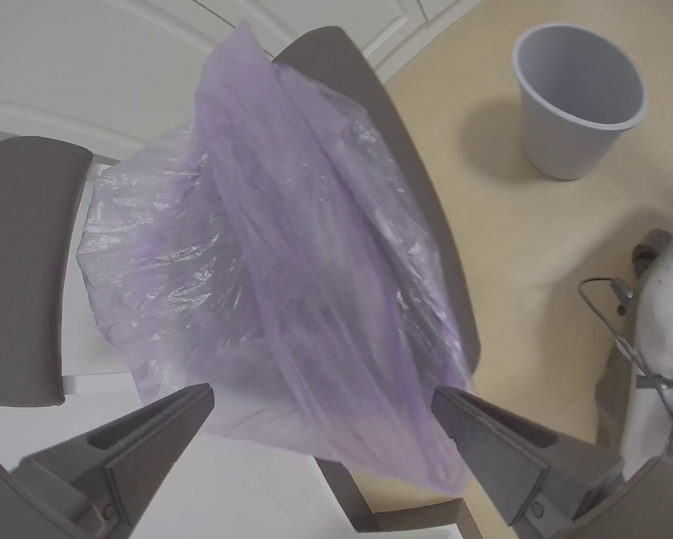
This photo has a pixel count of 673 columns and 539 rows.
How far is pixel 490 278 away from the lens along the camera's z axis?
475 mm

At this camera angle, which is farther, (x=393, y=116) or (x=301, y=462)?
(x=301, y=462)

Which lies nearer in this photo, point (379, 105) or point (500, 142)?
point (379, 105)

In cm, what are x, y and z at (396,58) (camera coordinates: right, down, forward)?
(18.6, -62.8, 58.2)

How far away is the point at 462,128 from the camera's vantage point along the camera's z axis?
0.52 metres

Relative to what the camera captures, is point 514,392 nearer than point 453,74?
Yes

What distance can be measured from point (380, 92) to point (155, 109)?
53.5 cm

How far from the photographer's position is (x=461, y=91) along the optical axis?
1.721 feet

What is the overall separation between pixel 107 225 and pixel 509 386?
68.4 centimetres

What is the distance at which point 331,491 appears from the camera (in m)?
0.52

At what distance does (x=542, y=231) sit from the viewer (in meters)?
0.42

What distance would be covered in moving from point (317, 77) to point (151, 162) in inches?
6.74

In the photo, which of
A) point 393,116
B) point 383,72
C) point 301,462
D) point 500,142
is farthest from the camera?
point 383,72

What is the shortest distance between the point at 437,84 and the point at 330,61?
1.875 feet

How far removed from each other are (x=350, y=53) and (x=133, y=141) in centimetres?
54.6

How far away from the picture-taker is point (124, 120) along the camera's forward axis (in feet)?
1.22

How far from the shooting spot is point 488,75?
0.48 m

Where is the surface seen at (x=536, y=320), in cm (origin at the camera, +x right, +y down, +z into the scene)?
(40.9, 10.3, 41.4)

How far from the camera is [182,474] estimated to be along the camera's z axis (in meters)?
0.29

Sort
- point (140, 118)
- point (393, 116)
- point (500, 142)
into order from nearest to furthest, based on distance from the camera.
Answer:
1. point (393, 116)
2. point (140, 118)
3. point (500, 142)

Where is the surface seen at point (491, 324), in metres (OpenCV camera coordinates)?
(0.329, 0.115, 0.465)

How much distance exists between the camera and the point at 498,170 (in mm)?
475

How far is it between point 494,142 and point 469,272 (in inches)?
12.42
